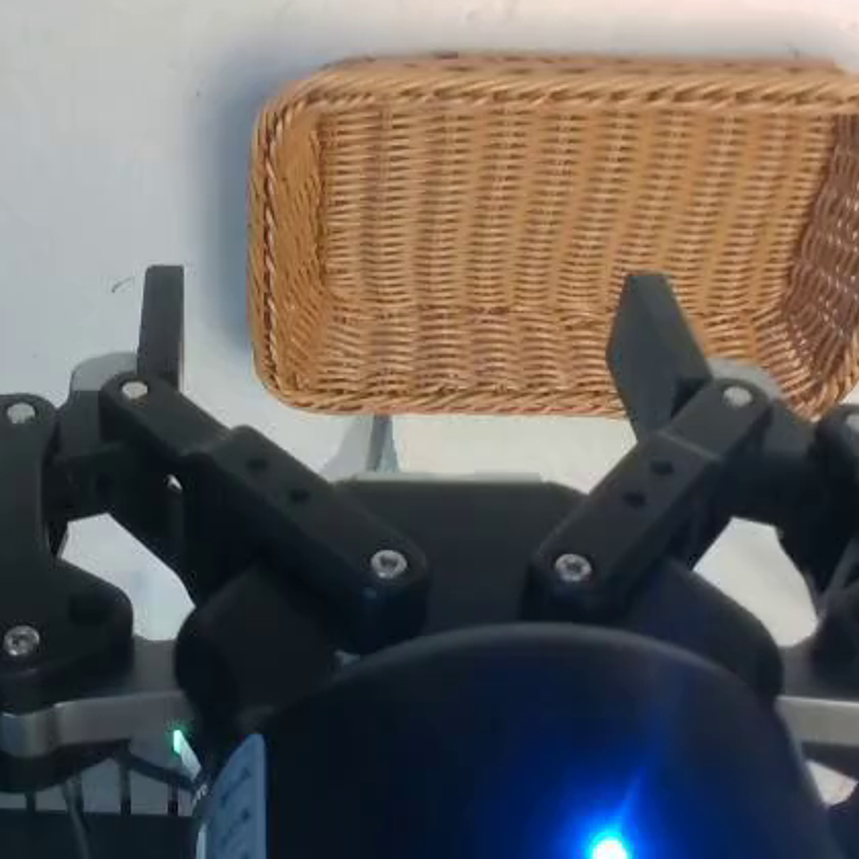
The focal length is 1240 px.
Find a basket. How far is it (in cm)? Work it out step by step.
Location: (555, 225)
Edge pixels: (574, 56), (574, 414)
Span in the image = 414 - 56 = 358 px
Real span ~ 18.0 cm
Depth = focal length * real span / span in the image = 1240 * 18.0 / 358 = 62.3 cm
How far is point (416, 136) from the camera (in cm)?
57.6
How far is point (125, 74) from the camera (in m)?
0.575
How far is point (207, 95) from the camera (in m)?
0.580
